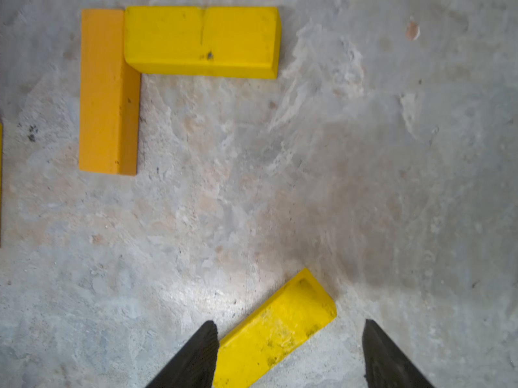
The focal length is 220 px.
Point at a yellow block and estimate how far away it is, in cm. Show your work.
Pixel: (299, 310)
Edges: (250, 315), (284, 357)
Size in pixels = sqrt((284 - 250)^2 + (357 - 315)^2) = 54 px
True size ≈ 3.1 cm
Distance from the camera = focal length * true size / size in pixels = 220 * 3.1 / 54 = 12.6 cm
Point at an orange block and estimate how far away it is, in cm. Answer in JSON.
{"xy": [109, 80], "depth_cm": 13.4}
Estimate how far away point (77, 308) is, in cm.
16.7
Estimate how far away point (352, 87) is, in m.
0.132
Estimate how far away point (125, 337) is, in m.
0.164
